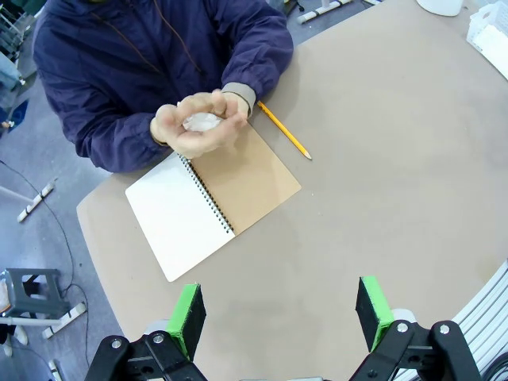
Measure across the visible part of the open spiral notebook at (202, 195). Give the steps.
True size ≈ 27.8 cm
Endpoints: (146, 236), (269, 148)
Apparent size = √((269 − 146)² + (236 − 148)²) = 151 px
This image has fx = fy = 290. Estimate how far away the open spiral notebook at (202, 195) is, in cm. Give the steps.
Distance from the camera = focal length × true size ÷ apparent size = 290 × 27.8 ÷ 151 = 53.4 cm
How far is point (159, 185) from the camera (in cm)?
53.0
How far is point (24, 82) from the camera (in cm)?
248.2
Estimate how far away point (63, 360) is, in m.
1.413
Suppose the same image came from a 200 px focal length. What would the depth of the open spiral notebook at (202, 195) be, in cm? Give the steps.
Distance from the camera = focal length × true size ÷ apparent size = 200 × 27.8 ÷ 151 = 36.8 cm
